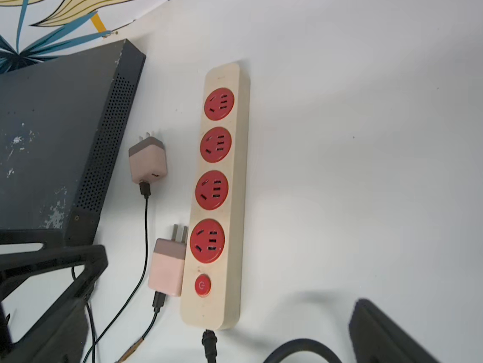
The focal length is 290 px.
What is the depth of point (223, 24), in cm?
40.1
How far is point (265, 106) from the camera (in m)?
0.320
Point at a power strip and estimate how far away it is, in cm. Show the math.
Pixel: (210, 288)
Endpoints: (209, 329), (221, 66)
Span in pixels = sqrt((221 - 209)^2 + (329 - 66)^2) = 263 px
Actual span ≈ 24.7 cm
Depth = focal length * actual span / span in pixels = 290 * 24.7 / 263 = 27.2 cm
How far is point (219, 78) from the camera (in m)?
0.328
